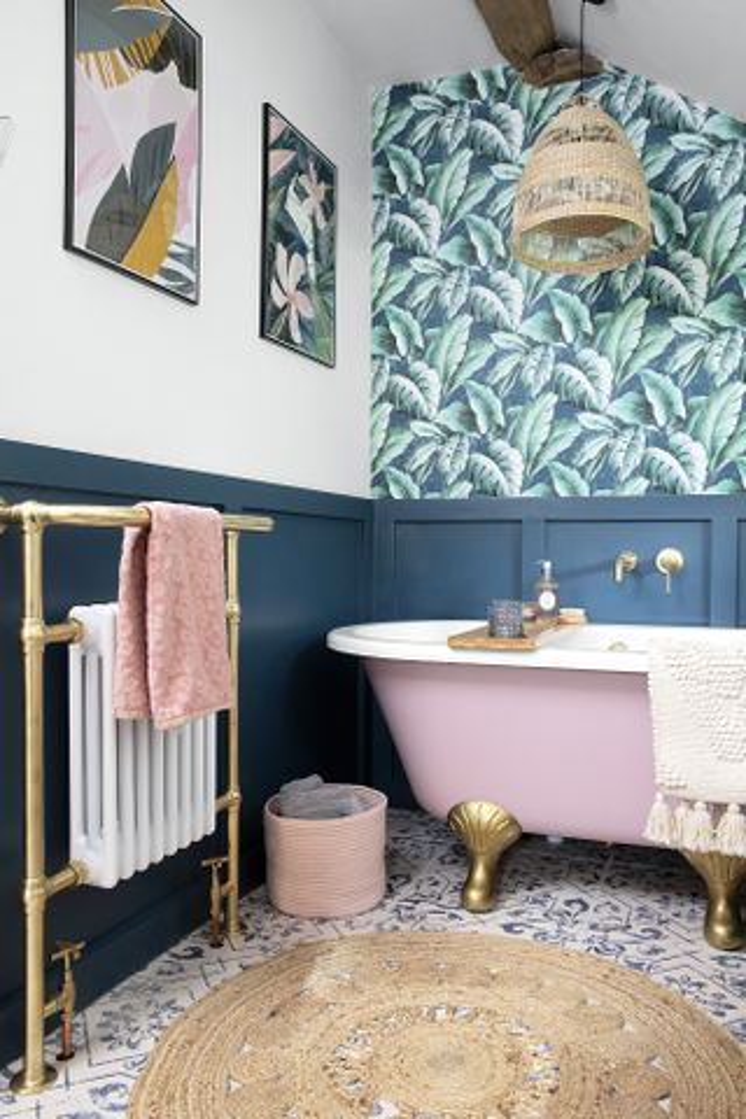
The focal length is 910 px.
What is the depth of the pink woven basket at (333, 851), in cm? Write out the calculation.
Opposite edges: (324, 783), (324, 919)
True span ~ 32.1 cm
Span in pixels = 919 - 783 = 136 px
Depth = focal length * true span / span in pixels = 910 * 32.1 / 136 = 214.8 cm
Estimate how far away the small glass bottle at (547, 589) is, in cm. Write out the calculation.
Opposite edges: (545, 559), (549, 619)
True span ~ 18.5 cm
Span in pixels = sqrt((549 - 545)**2 + (619 - 559)**2) = 60 px
Depth = focal length * true span / span in pixels = 910 * 18.5 / 60 = 280.6 cm
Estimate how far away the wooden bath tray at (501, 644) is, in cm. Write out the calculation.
Opposite edges: (449, 648), (586, 622)
True span ~ 31.8 cm
Span in pixels = sqrt((586 - 449)**2 + (648 - 622)**2) = 139 px
Depth = focal length * true span / span in pixels = 910 * 31.8 / 139 = 208.2 cm
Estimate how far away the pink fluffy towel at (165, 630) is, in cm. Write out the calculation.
Opposite edges: (165, 502), (165, 730)
True span ~ 39.6 cm
Span in pixels = 730 - 502 = 228 px
Depth = focal length * true span / span in pixels = 910 * 39.6 / 228 = 158.1 cm
